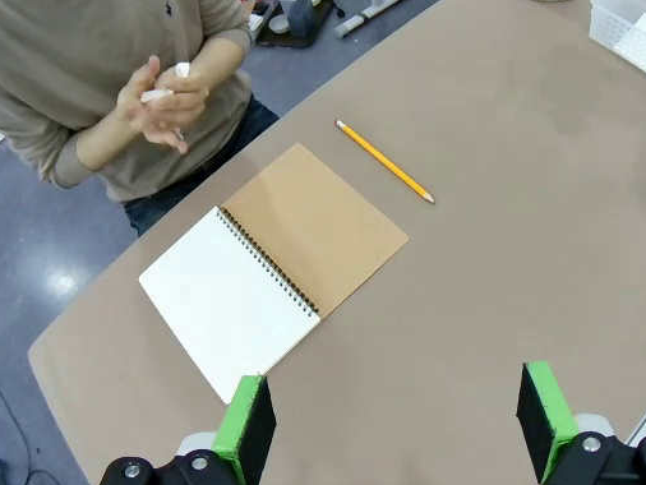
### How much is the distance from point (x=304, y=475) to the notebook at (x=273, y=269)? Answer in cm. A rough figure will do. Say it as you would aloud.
twenty-four centimetres

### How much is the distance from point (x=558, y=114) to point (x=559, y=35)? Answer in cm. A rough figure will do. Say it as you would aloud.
seventeen centimetres

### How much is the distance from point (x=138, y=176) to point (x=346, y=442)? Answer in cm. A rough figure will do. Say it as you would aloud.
fifty-seven centimetres

